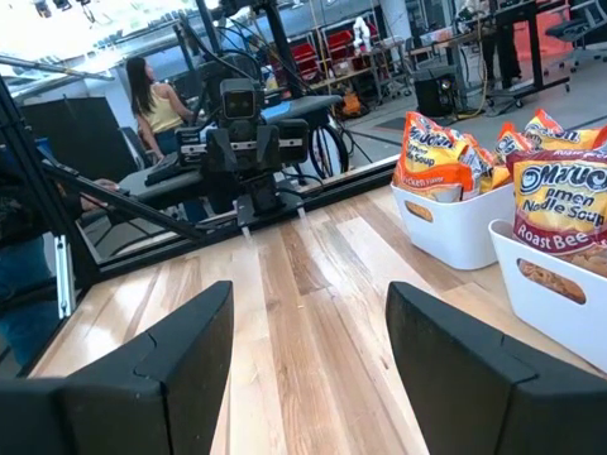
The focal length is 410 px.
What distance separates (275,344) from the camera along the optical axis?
376 millimetres

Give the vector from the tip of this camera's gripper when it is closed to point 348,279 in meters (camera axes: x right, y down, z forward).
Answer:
(0.045, 0.038, 0.337)

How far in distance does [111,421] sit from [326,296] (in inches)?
15.38

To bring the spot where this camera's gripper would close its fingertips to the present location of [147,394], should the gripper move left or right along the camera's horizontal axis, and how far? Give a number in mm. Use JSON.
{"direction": "left", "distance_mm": 23}

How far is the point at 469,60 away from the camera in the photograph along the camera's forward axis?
13.482 ft

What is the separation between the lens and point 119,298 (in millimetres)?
562

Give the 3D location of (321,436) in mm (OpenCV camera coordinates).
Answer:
(12, 137, 269)

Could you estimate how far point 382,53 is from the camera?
4471 millimetres

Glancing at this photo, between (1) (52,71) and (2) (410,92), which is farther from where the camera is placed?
(2) (410,92)

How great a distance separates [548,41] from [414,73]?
124.0 centimetres

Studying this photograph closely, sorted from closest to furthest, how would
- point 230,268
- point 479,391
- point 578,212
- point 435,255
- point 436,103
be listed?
1. point 479,391
2. point 578,212
3. point 435,255
4. point 230,268
5. point 436,103

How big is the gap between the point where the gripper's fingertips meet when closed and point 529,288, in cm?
25.4

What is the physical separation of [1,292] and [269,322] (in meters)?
0.627

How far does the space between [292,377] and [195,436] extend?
26.9cm

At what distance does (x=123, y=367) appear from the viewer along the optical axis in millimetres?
60

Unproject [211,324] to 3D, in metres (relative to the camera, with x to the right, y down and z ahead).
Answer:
(-0.018, 0.019, 0.081)

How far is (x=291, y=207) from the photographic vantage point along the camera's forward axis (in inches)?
27.22

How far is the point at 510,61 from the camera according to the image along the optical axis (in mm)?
3971

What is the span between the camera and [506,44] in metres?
3.929

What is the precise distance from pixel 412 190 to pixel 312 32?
424.1 centimetres

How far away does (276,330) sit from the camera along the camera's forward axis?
1.295 ft

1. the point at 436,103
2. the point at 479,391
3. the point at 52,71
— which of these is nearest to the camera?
the point at 479,391

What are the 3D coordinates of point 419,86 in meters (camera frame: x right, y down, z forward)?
(1.157, -1.422, 4.226)

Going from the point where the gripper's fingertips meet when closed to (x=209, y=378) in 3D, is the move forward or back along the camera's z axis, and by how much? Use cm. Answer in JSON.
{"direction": "back", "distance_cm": 2.9}

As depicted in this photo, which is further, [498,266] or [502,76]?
[502,76]

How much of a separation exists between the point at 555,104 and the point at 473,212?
138.32 inches

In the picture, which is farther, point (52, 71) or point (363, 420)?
point (52, 71)
